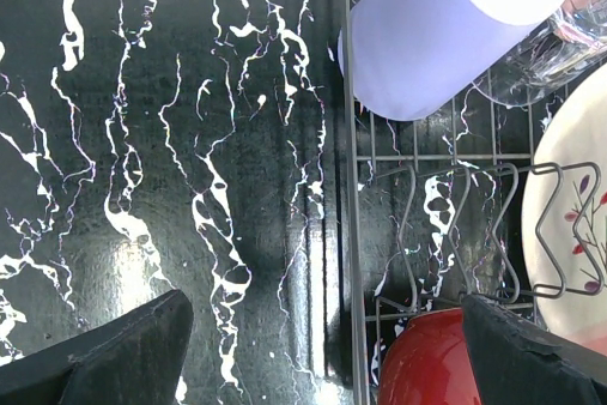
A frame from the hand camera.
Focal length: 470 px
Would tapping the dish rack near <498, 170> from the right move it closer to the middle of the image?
Yes.

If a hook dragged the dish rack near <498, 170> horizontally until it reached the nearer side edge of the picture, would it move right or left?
Right.

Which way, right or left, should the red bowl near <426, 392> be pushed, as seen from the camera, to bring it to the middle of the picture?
Left.

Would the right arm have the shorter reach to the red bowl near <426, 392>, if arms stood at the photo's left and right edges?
Yes.

